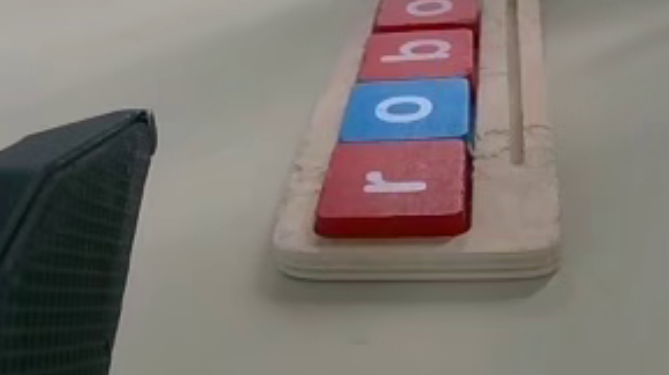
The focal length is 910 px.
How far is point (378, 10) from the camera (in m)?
0.299
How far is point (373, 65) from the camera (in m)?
0.256
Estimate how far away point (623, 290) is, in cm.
18.3
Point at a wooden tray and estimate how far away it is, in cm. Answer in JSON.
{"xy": [515, 237], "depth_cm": 18.9}
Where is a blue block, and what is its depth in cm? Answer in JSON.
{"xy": [385, 109], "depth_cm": 23.0}
